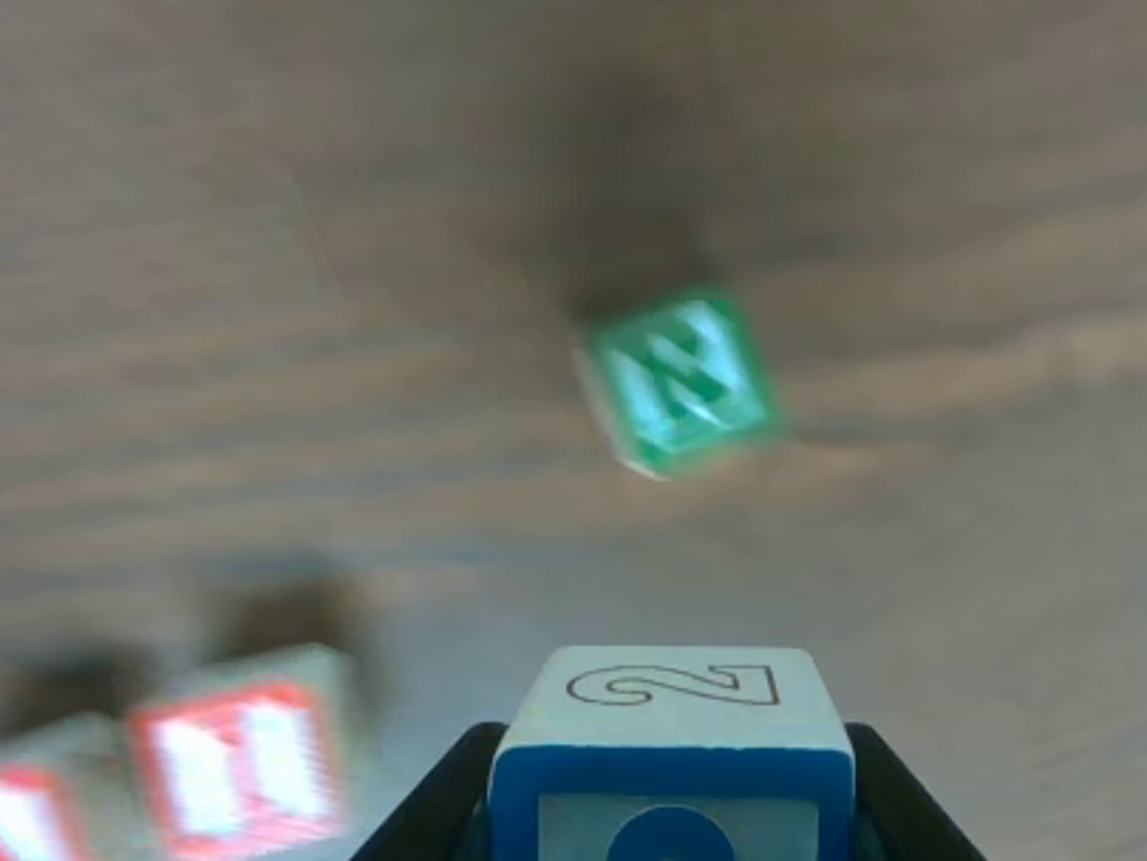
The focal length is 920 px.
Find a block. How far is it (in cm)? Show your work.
Location: (675, 760)
Endpoints: (488, 802), (853, 802)
Apparent size = 853 - 488 = 365 px
Real size ≈ 3.0 cm
Depth = focal length · real size / apparent size = 920 · 3.0 / 365 = 7.6 cm
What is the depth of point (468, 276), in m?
0.21
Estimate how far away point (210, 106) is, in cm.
19.9
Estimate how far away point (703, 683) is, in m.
0.09
